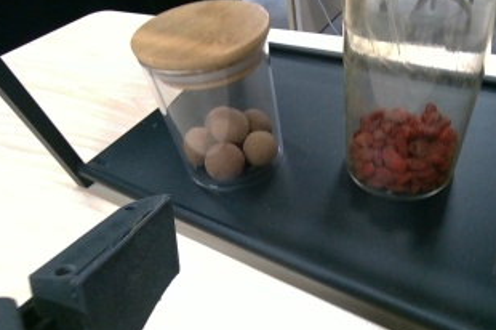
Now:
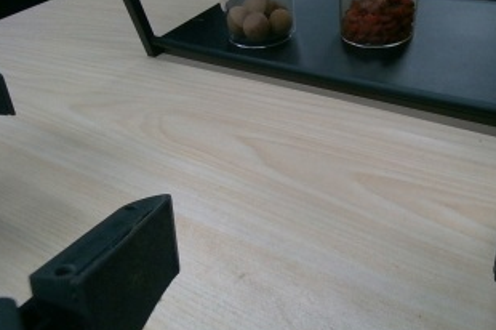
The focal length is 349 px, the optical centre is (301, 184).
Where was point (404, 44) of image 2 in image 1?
[442, 188]
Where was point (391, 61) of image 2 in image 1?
[427, 230]
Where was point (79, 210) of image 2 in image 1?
out of view
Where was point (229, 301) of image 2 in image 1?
out of view
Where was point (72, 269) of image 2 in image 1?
on the gripper
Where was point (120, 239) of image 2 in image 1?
on the gripper
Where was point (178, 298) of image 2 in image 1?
out of view
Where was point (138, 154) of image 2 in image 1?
out of view
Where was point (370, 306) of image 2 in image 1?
out of view
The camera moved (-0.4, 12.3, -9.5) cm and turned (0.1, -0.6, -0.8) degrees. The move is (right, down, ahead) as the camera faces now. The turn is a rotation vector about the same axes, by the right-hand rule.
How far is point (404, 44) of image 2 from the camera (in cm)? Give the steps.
Match in image 1: (442, 188)
Lens distortion: small
Corrected for the turn = (442, 188) rotated by (-0.1, 0.6, 0.8) degrees = (446, 191)
Parallax in y = 191 - 44 = 147 px
Pixels from centre = 191 - 184 = 7 px
Depth = (focal length * move down - pixels from centre * move ahead) / parallax = (349 * 12.3 - 7 * (-9.5)) / 147 = (4292.7 - (-66.5)) / 147 = 4359.2 / 147 = 29.7 cm
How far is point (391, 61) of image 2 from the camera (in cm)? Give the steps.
Match in image 1: (427, 230)
Lens distortion: small
Corrected for the turn = (427, 230) rotated by (-0.1, 0.6, 0.8) degrees = (431, 233)
Parallax in y = 233 - 61 = 172 px
Pixels from centre = 233 - 184 = 49 px
Depth = (focal length * move down - pixels from centre * move ahead) / parallax = (349 * 12.3 - 49 * (-9.5)) / 172 = (4292.7 - (-465.5)) / 172 = 4758.2 / 172 = 27.7 cm
